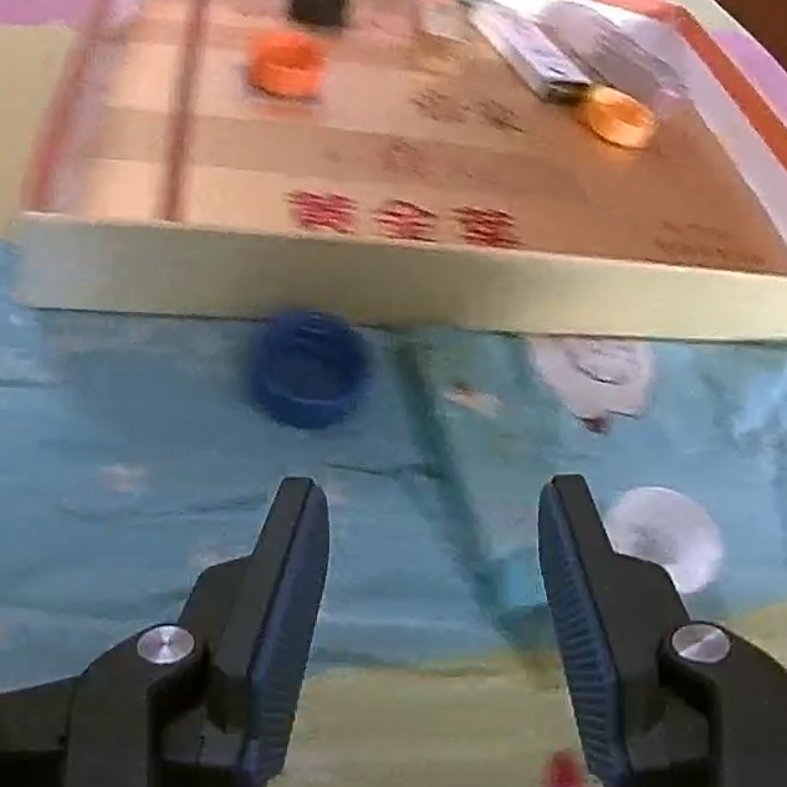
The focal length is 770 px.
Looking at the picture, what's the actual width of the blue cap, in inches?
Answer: 1.2 inches
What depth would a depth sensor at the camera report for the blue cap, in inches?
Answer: 7.4 inches
